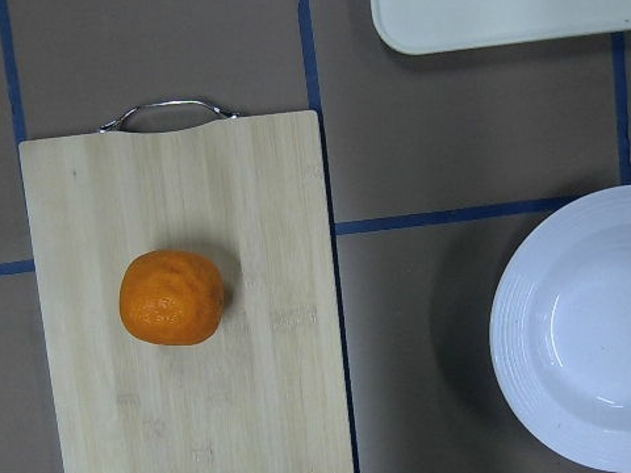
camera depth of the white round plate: 47.2 cm
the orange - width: 7.5 cm
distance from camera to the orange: 42.9 cm
